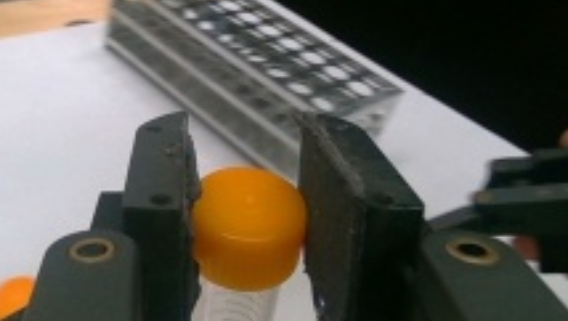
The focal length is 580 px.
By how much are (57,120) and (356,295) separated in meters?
0.39

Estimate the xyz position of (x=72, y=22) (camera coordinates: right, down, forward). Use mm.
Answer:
(-224, -147, 584)

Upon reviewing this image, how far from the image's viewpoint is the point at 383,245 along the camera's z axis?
0.08 m

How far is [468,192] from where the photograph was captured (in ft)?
1.69

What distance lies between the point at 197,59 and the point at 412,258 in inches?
15.64

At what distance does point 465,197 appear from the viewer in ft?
1.67

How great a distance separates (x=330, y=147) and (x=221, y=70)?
36.4cm

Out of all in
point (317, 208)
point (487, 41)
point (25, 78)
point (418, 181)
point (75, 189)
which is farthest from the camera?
point (487, 41)

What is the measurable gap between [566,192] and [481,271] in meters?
0.20

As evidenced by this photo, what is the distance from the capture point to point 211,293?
0.11 metres

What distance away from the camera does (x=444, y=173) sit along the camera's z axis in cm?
53.1

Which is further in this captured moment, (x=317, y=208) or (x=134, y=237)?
(x=317, y=208)

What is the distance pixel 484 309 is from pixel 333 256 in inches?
1.09

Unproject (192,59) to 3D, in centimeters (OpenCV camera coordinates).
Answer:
(-7.5, -8.2, 46.3)

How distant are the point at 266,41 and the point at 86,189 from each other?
0.616ft

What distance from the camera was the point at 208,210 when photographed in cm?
10.1

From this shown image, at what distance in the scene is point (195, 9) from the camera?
18.66 inches

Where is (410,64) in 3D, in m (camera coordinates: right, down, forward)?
(0.270, -0.211, 1.331)

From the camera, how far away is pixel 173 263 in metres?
0.08

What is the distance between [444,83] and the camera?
128.7 cm

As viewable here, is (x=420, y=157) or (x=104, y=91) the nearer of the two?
(x=104, y=91)

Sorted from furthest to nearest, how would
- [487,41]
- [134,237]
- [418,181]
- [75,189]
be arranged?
[487,41] > [418,181] > [75,189] > [134,237]

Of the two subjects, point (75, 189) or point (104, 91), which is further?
point (104, 91)
